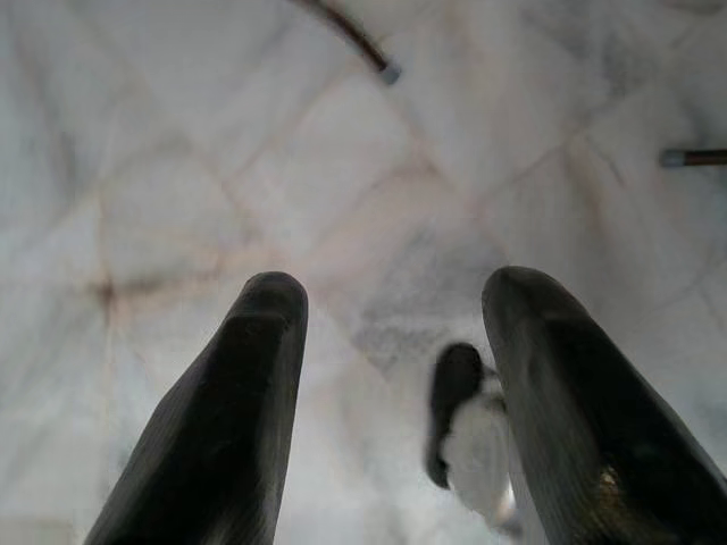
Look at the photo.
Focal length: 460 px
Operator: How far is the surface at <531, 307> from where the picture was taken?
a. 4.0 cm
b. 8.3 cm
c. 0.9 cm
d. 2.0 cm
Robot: b
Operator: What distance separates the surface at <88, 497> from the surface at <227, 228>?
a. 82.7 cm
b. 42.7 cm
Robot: b
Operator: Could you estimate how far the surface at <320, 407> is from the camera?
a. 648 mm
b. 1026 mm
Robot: a
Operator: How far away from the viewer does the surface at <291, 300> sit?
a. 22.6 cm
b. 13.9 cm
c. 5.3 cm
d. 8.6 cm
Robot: d
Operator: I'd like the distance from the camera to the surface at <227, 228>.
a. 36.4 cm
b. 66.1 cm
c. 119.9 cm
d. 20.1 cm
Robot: b
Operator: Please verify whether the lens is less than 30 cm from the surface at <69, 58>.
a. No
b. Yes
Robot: a
